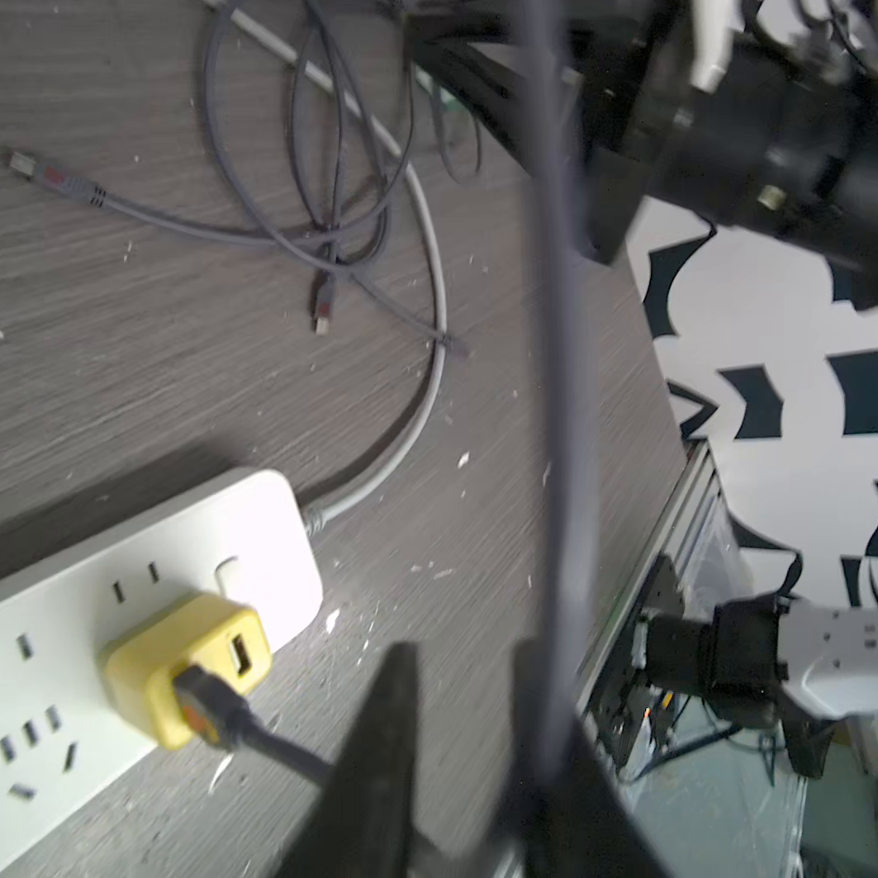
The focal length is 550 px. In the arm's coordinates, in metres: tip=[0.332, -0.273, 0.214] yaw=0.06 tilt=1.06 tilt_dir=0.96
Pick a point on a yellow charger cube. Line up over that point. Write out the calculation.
Yellow charger cube: at (212, 632)
Where the gripper would land: (123, 605)
Error right in the picture ≈ 0.016 m
Error up in the picture ≈ -0.007 m
Picture right, in the arm's axes = (cos(yaw), sin(yaw)) = (cos(0.06), sin(0.06)) = (0.998, 0.060)
Picture up, in the arm's axes = (-sin(yaw), cos(yaw)) = (-0.060, 0.998)
Move = error right × picture right + error up × picture up = 0.016 × (0.998, 0.060) + (-0.007) × (-0.060, 0.998) = (0.016, -0.006) m
Goal = tip + move = (0.332, -0.273) + (0.016, -0.006) = (0.348, -0.279) m
Length of the move = √(0.016² + (-0.006)²) = 0.017 m
Already lined up (within 0.02 m)? 0.017 < 0.02, so yes
